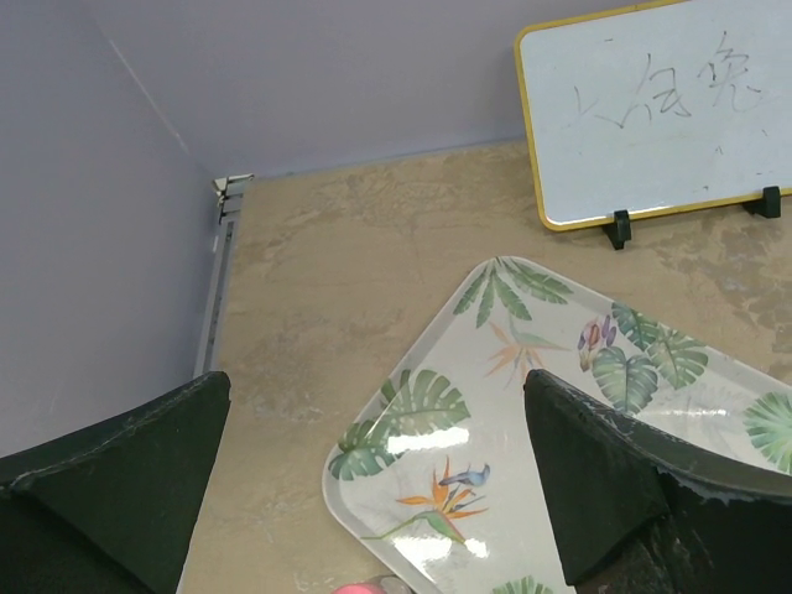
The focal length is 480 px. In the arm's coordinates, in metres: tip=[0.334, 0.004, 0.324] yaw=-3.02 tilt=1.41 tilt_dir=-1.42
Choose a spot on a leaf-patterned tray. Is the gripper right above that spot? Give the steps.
Leaf-patterned tray: at (430, 479)
Going straight down, the gripper lands at: (452, 525)
Gap right in the image ≈ -0.017 m
Gap up in the image ≈ 0.037 m
Image right, in the arm's axes = (cos(yaw), sin(yaw)) = (cos(-3.02), sin(-3.02)) = (-0.993, -0.121)
Image up, in the arm's axes = (-sin(yaw), cos(yaw)) = (0.121, -0.993)
Move = gap right * image right + gap up * image up = -0.017 * (-0.993, -0.121) + 0.037 * (0.121, -0.993) = (0.021, -0.035) m
New position = tip + move = (0.334, 0.004) + (0.021, -0.035) = (0.355, -0.031) m
Distance to move = sqrt(0.021^2 + (-0.035)^2) = 0.041 m
Lined up (within 0.02 m)? 0.041 >= 0.02, so no
